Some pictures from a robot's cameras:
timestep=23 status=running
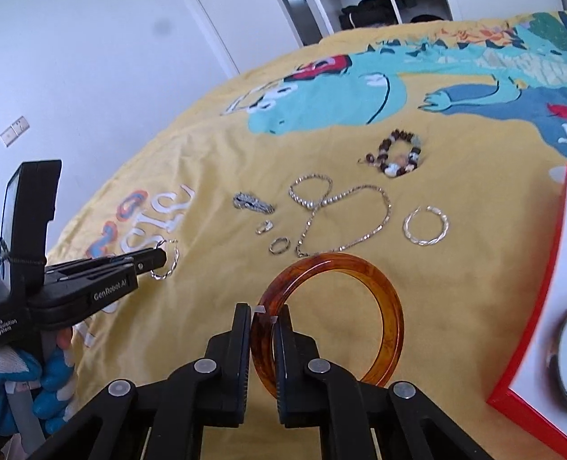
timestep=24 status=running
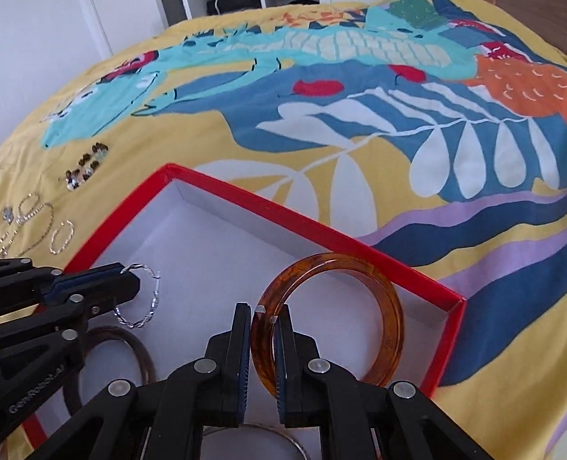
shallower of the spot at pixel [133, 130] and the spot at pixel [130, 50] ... spot at pixel [133, 130]
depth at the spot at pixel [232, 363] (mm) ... 78
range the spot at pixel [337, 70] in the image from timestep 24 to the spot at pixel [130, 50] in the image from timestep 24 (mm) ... 958
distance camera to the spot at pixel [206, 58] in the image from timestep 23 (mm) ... 1967
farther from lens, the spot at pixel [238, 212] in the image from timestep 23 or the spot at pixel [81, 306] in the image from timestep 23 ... spot at pixel [238, 212] in the image from timestep 23
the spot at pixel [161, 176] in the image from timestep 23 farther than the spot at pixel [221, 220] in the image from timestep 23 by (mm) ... 186
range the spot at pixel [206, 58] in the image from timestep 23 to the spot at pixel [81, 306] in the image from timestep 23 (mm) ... 2442
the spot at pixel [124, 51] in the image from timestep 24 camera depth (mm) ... 838
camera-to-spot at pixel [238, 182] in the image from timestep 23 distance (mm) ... 377
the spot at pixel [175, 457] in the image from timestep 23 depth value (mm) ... 38
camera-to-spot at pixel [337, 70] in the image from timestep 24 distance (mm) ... 336
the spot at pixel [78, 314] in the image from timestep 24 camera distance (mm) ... 99
